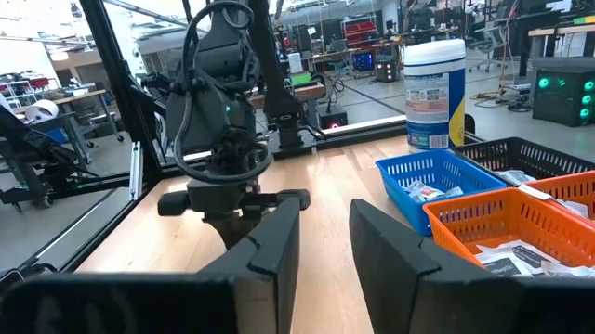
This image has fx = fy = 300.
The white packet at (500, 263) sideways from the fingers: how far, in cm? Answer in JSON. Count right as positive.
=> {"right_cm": 19.8}
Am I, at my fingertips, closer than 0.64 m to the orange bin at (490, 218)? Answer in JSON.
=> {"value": true}
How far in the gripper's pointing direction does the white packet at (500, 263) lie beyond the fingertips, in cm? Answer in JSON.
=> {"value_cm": 15.8}
